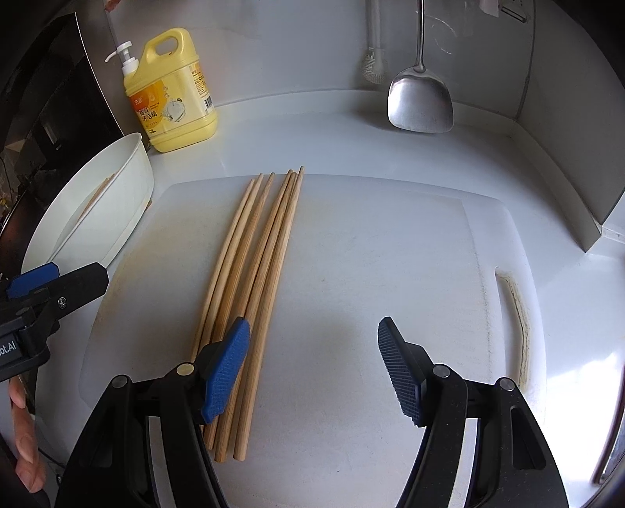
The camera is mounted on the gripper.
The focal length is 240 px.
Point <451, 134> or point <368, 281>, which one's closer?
point <368, 281>
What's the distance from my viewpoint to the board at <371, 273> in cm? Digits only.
15.8
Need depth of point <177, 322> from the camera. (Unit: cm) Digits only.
15.3
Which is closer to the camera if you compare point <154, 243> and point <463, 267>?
point <463, 267>
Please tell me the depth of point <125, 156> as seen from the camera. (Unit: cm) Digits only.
29.0
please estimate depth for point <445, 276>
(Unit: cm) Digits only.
15.0
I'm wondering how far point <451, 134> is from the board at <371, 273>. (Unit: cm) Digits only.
29.0
